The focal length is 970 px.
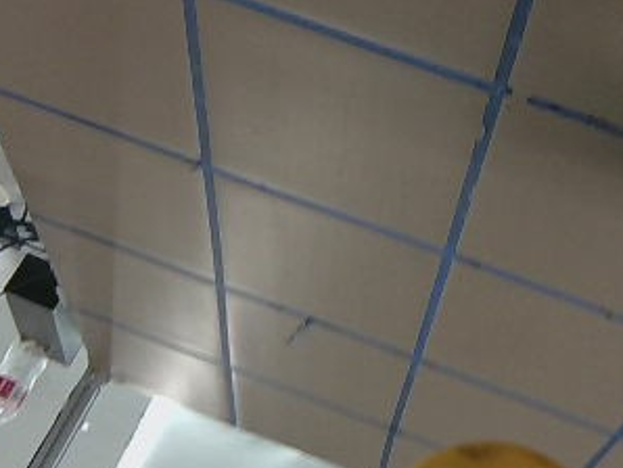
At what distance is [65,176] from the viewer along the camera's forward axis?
104.7 cm

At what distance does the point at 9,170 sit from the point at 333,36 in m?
0.564

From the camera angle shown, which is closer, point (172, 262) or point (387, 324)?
point (387, 324)

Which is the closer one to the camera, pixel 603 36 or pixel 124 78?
pixel 603 36

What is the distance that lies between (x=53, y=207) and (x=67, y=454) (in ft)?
1.752

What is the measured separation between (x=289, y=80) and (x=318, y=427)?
74.3 centimetres

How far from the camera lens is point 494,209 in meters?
0.795

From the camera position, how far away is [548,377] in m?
1.000

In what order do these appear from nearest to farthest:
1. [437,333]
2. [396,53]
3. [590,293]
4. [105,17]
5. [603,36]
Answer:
[603,36], [396,53], [105,17], [590,293], [437,333]

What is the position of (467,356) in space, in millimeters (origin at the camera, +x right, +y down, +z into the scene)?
(166, 131, 1035)

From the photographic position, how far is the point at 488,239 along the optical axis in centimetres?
83.4

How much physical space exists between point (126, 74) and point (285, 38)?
0.184m

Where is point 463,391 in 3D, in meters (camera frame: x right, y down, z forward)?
(0.174, 0.182, 1.113)

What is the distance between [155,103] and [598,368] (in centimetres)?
49.4

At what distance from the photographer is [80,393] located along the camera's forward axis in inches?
59.93

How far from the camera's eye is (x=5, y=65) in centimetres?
90.9

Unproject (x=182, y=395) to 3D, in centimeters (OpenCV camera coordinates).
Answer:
(-19.0, 24.2, 149.9)

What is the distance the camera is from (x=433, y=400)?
1.161 meters

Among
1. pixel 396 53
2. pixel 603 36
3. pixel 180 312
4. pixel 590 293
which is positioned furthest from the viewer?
pixel 180 312

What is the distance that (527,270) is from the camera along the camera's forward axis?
33.44 inches

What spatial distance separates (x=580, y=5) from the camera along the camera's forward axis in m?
0.581

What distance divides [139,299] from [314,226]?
1.286ft
